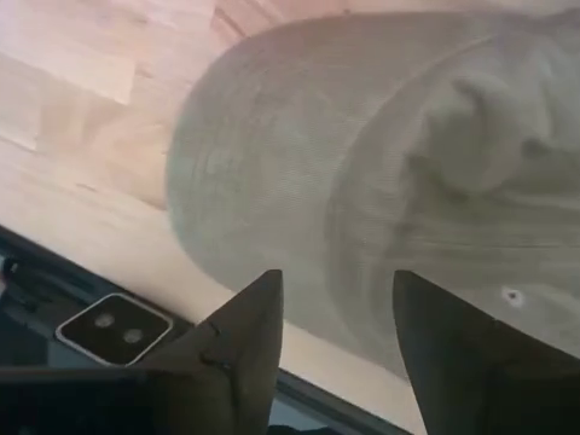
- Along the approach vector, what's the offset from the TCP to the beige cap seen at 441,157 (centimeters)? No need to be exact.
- 2 centimeters
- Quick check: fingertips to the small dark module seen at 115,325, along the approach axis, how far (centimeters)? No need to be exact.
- 7 centimeters
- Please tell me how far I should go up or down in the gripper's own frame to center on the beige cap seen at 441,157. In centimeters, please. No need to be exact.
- up 3 centimeters
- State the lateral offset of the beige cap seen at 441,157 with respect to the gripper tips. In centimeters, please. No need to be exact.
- right 3 centimeters
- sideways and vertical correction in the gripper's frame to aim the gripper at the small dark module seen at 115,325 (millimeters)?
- left 109 millimeters, down 66 millimeters
